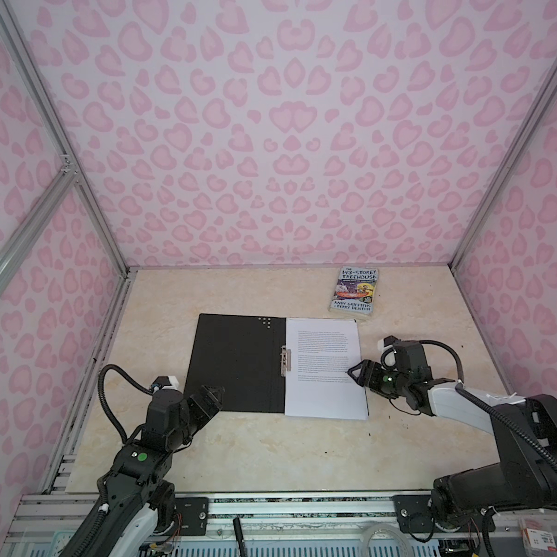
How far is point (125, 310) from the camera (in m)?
1.13
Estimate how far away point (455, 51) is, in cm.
78.4
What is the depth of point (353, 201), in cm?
107.6
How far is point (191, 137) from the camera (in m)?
0.93
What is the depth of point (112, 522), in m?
0.51
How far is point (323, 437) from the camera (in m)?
0.86
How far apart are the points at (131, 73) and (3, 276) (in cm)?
53.6
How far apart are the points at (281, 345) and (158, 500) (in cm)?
50.8
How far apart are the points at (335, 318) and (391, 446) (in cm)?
39.4
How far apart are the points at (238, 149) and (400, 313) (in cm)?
70.0
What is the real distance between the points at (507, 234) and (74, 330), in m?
1.28
